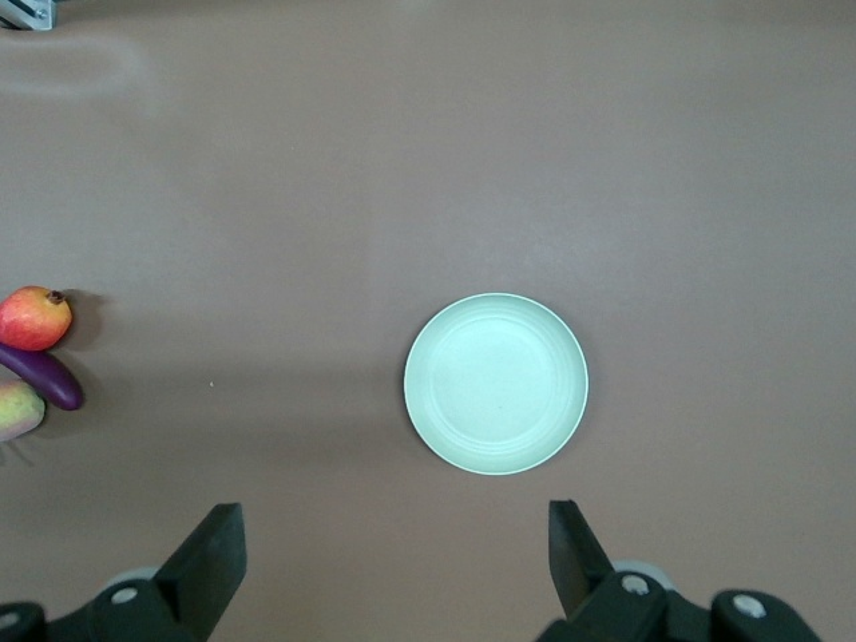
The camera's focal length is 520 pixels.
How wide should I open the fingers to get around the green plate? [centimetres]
Around 22.6 cm, I'd say.
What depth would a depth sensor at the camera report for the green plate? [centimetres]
Somewhere near 65.2 cm.
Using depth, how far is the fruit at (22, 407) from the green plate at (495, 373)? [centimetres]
I'd say 58.1 cm.
